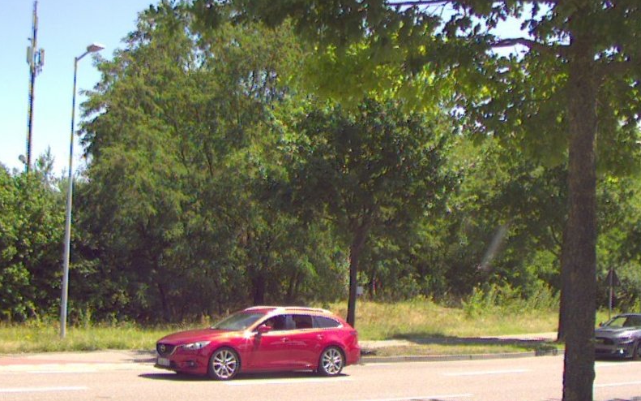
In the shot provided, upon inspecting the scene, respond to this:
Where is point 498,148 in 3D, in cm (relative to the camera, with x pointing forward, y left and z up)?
(698, -144, 39)

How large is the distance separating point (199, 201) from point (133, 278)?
3954 mm

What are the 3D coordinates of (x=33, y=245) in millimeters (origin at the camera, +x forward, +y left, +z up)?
(27602, 10260, -1463)

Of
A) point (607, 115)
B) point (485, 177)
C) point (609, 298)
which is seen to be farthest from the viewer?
point (609, 298)

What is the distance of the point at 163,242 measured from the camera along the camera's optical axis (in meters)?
34.1

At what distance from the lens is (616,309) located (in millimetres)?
45607

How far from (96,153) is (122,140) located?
1.29m

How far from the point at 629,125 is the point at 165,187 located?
79.1ft

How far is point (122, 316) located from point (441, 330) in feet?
39.8

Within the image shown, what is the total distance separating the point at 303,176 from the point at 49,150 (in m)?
30.0

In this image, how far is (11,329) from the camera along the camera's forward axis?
923 inches

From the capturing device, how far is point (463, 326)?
33.0 metres

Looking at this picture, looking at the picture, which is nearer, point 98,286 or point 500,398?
point 500,398

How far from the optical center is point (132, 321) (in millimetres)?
28648

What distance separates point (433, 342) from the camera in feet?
83.1

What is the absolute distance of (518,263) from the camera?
4644 cm

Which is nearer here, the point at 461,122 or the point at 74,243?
the point at 461,122

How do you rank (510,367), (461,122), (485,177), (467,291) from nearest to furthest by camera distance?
(461,122) < (510,367) < (485,177) < (467,291)

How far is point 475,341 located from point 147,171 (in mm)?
13174

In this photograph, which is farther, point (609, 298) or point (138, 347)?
point (609, 298)

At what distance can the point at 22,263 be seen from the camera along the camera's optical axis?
27.5 m

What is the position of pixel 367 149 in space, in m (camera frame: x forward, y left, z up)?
(22.85, -1.24, 1.31)

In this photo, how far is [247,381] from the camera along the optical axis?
14.2 m
